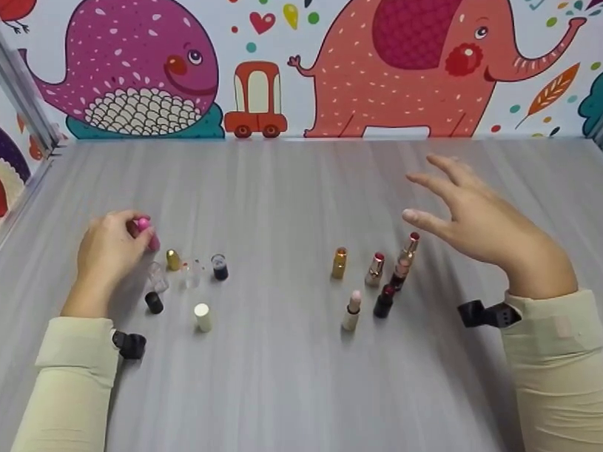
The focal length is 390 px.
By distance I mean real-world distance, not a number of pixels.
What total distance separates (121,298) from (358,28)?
1.995ft

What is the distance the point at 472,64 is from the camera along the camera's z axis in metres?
0.75

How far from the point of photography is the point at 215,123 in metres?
0.83

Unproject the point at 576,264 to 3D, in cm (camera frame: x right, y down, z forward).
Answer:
(42.9, 6.1, 63.8)

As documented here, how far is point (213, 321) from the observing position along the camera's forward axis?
546 millimetres

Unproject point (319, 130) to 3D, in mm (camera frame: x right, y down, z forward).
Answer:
(38, -209, 855)

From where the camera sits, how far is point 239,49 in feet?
2.34

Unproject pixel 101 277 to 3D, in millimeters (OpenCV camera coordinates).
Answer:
(-244, 62, 453)

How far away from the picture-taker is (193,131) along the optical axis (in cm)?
84.6

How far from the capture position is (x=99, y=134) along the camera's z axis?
83.9 centimetres

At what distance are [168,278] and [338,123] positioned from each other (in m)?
0.49

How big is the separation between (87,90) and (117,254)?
47.5 cm

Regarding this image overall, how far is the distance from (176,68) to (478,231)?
24.44 inches

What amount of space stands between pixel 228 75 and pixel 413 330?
57.1 cm

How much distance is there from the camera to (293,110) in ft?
2.69

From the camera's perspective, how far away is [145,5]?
65.3 centimetres

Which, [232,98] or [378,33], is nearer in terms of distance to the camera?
[378,33]

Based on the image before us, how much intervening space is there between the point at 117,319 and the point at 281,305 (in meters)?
0.24

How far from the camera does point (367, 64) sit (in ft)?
2.45
